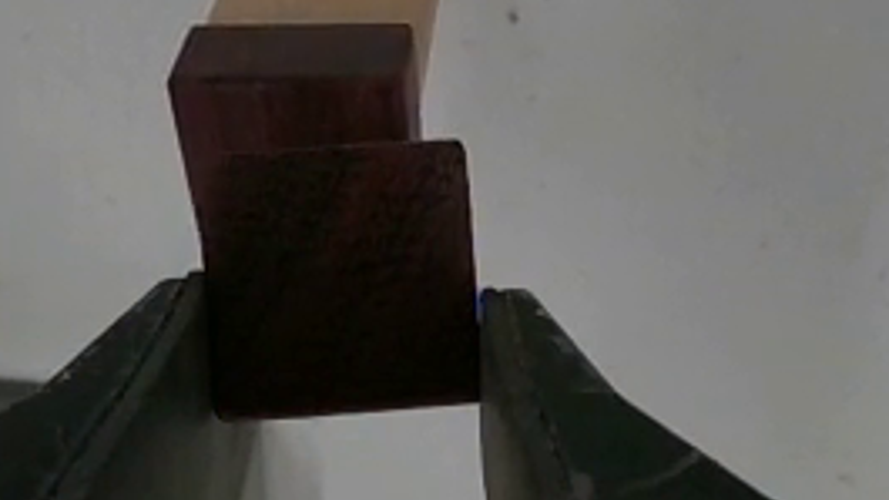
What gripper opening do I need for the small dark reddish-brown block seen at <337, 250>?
3 centimetres
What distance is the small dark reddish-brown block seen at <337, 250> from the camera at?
14 centimetres
